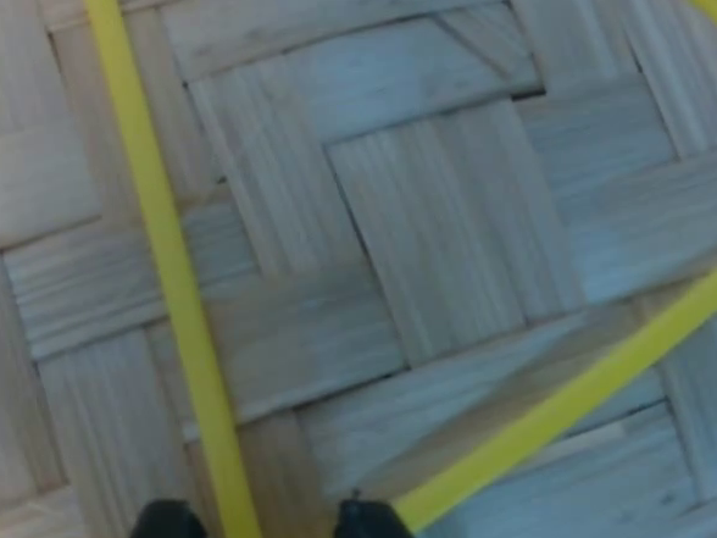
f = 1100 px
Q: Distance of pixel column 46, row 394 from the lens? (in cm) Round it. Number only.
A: 12
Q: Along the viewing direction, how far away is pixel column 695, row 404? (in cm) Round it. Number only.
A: 14
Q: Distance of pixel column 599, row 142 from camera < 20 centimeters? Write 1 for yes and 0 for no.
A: 1
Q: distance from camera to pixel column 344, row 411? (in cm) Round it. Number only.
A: 13
